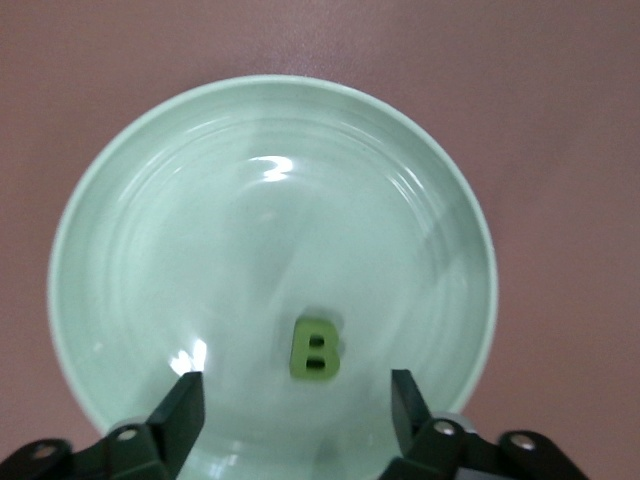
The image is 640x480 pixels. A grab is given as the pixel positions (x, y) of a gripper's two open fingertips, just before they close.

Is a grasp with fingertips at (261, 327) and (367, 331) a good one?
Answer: Yes

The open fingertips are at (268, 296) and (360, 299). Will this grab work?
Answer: No

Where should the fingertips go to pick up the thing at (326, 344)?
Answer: [[268, 346], [358, 345]]

